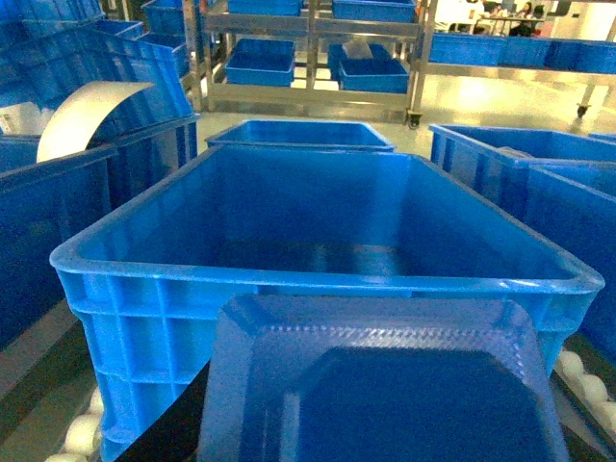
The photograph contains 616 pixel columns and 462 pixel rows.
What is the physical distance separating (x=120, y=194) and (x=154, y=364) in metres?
0.453

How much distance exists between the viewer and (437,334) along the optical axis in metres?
0.076

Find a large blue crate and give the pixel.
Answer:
(318,274)

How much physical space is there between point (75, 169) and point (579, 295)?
52.9 centimetres

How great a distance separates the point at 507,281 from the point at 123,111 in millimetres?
646

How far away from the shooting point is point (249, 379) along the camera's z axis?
0.071 metres

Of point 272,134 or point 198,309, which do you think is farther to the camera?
point 272,134

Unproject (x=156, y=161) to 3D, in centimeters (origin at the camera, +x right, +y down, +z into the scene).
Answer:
(-30.8, -15.3, 74.3)

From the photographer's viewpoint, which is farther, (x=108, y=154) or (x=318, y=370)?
(x=108, y=154)

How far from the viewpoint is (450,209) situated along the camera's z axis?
43.3 centimetres

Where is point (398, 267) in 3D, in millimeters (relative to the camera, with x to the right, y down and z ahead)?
(122, 40, 583)

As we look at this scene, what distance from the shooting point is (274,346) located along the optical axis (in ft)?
0.245

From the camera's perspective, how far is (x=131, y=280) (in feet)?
0.674

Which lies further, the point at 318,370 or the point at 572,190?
the point at 572,190

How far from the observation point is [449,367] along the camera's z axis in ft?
0.221

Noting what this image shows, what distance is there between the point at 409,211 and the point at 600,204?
0.234 meters

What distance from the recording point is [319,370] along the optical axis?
6.3 centimetres

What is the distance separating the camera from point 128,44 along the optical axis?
2.311 feet
